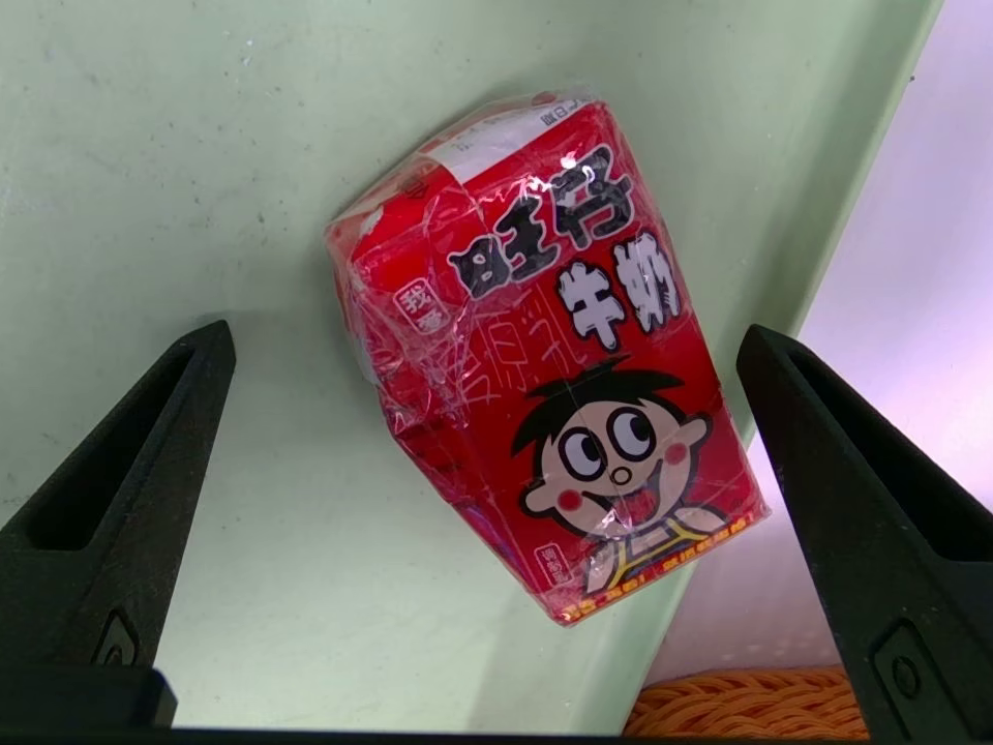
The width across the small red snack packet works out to 56 millimeters.
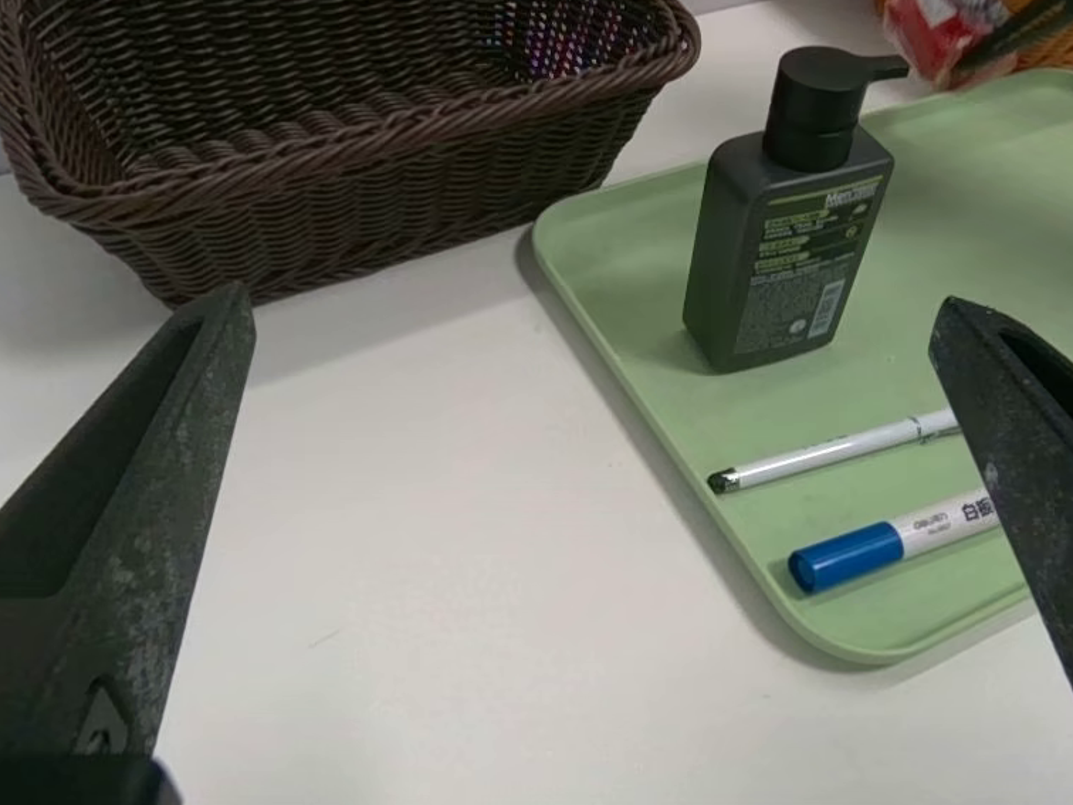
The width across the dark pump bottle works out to 68 millimeters.
